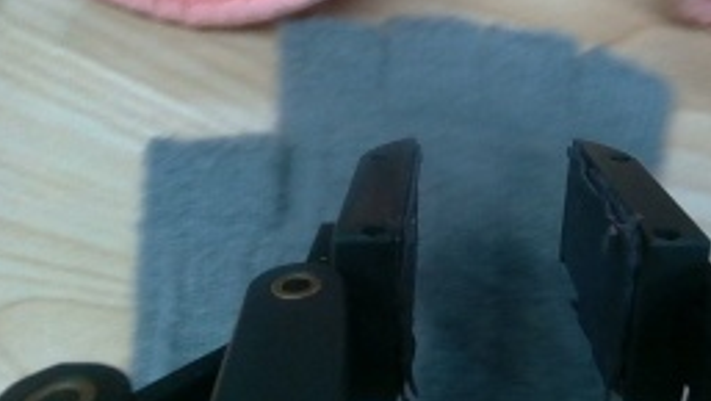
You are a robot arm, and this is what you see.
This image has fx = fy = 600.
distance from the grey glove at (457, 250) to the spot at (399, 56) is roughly 0.05 meters
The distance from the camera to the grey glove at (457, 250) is 0.11 meters.
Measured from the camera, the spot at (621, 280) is 0.07 meters away.
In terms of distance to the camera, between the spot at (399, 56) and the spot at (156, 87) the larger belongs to the spot at (156, 87).
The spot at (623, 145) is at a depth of 0.12 meters.
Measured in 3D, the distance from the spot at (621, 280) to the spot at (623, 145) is 0.06 meters.
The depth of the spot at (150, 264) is 0.13 meters.
